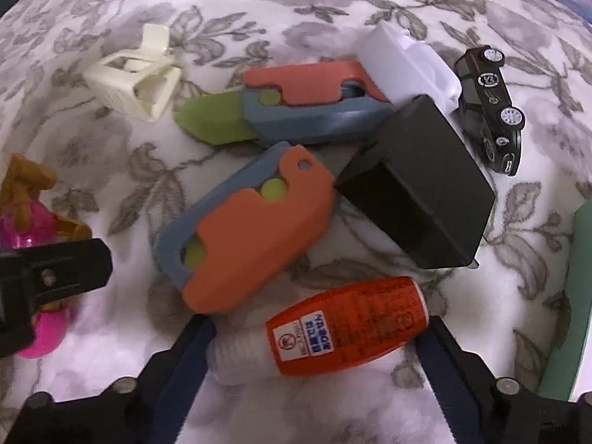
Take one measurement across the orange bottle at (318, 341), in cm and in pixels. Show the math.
Physical size: about 2.5 cm
Opposite edges: (306, 299), (327, 372)
Size in the image = sqrt((327 - 306)^2 + (372 - 299)^2) = 76 px
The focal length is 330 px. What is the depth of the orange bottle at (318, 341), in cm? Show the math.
Depth = focal length * physical size / size in the image = 330 * 2.5 / 76 = 10.9 cm
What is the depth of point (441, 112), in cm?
10.8
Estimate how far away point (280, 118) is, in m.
0.133
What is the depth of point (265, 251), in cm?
11.1
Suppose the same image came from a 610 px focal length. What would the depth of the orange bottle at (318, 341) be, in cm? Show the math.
Depth = focal length * physical size / size in the image = 610 * 2.5 / 76 = 20.1 cm
